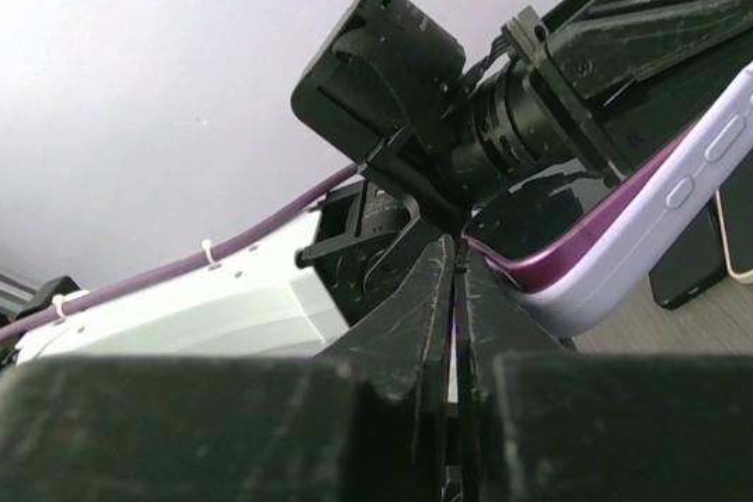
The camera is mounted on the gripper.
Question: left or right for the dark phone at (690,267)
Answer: right

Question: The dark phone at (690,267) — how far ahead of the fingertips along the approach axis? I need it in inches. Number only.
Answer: 7.5

